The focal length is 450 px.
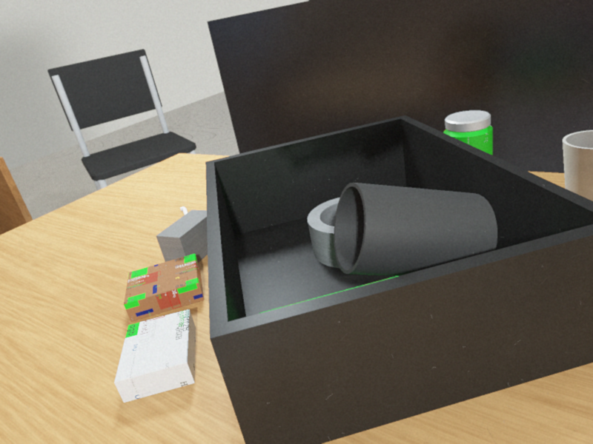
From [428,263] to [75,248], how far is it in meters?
0.621

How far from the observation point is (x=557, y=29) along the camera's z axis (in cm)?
78.5

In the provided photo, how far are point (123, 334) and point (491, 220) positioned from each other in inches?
15.83

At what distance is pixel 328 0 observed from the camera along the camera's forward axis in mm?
1003

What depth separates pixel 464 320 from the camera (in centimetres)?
31.7

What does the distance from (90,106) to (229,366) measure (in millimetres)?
2042

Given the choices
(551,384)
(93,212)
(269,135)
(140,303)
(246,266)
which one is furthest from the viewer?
(269,135)

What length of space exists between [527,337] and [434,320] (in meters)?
0.082

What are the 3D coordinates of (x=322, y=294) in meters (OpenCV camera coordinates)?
(0.029, 0.081, 0.506)

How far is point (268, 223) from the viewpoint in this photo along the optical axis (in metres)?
0.686

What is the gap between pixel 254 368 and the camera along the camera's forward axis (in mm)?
299

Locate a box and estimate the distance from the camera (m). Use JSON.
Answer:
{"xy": [157, 356], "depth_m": 0.424}

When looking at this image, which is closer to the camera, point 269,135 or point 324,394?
point 324,394

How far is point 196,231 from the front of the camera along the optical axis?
62.4 centimetres

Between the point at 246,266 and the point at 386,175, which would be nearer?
the point at 246,266

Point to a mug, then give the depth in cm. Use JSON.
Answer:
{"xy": [409, 229], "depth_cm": 33.6}

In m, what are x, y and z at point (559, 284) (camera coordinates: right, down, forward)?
(0.186, 0.044, 0.321)

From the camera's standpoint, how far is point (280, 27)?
1.106 metres

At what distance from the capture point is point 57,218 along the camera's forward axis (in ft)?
2.975

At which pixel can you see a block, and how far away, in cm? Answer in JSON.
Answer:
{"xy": [185, 237], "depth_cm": 60.6}
